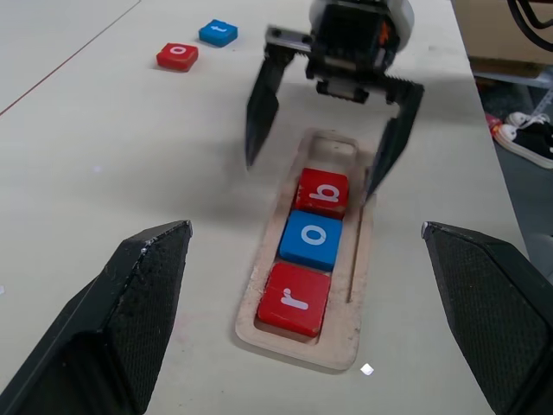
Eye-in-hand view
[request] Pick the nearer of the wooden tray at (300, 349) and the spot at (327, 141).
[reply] the wooden tray at (300, 349)
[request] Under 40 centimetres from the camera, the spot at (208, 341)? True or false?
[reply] true
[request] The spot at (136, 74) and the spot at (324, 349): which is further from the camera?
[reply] the spot at (136, 74)
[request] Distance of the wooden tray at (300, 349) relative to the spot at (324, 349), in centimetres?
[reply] 1.2 centimetres
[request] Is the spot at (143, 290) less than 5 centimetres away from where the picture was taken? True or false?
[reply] false
